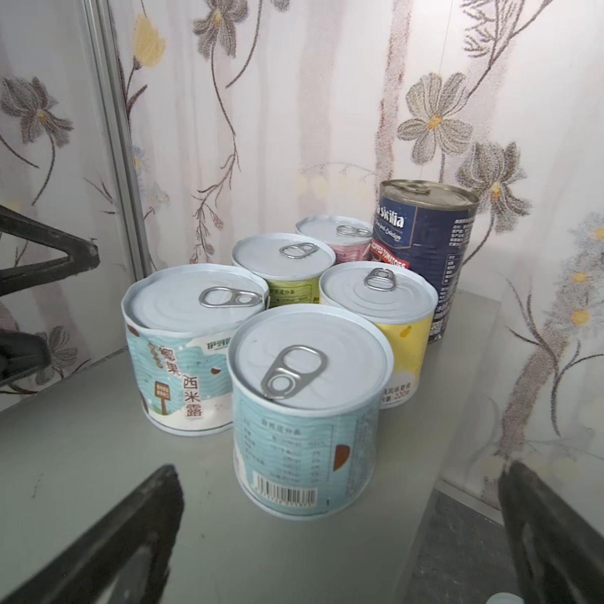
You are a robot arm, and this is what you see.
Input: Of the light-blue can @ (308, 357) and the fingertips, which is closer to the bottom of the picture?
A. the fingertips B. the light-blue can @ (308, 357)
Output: A
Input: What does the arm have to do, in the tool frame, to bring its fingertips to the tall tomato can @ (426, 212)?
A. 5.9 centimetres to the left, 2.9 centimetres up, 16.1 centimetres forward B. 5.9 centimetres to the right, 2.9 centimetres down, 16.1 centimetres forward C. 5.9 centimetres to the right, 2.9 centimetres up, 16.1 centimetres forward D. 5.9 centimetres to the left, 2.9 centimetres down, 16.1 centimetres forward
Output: C
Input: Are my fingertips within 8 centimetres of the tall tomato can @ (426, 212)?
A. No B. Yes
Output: A
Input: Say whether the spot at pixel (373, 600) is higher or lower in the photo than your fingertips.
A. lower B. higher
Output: A
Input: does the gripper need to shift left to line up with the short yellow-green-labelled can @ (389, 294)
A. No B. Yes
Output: A
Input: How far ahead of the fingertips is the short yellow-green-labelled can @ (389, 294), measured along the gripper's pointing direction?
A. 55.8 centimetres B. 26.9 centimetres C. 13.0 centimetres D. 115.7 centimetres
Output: C
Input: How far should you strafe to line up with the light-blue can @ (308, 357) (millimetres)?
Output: 12 millimetres to the left
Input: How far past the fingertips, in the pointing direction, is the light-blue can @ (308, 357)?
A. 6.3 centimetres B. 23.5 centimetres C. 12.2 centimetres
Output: A
